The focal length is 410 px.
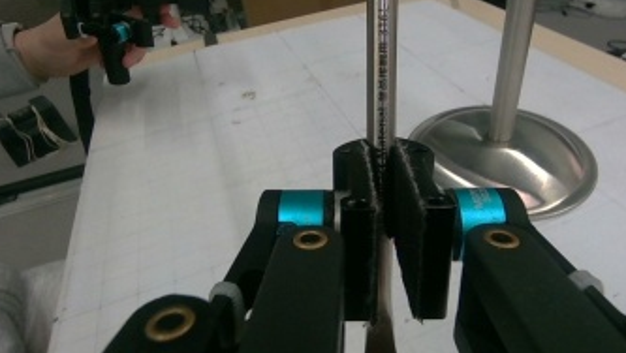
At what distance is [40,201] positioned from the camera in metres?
1.359

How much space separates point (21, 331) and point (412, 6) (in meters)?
0.615

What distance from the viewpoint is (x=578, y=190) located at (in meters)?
0.276

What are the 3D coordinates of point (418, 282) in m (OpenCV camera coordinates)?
(0.021, 0.021, 0.079)

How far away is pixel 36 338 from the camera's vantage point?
0.349 meters

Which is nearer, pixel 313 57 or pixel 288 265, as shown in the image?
pixel 288 265

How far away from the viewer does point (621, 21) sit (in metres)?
1.974

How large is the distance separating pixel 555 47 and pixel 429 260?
1.756ft

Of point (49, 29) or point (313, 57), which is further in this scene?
point (313, 57)

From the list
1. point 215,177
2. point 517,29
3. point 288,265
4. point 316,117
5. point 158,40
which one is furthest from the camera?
point 158,40

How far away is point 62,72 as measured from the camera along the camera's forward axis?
1.496 feet

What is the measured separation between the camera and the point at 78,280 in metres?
0.292

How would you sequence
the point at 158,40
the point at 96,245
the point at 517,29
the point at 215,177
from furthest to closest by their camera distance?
the point at 158,40 → the point at 215,177 → the point at 96,245 → the point at 517,29

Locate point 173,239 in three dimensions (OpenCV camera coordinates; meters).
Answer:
(-0.101, 0.046, 0.308)

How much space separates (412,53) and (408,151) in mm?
433

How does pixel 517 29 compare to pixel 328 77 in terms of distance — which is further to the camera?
pixel 328 77

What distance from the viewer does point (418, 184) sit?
0.082 metres

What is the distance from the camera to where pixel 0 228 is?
4.197 feet

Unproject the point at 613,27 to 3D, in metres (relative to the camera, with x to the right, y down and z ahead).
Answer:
(1.526, -0.758, 1.936)

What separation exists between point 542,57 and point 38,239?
4.409ft

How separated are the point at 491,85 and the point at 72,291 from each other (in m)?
0.405

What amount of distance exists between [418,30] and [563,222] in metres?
0.364

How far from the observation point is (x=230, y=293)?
0.221 feet
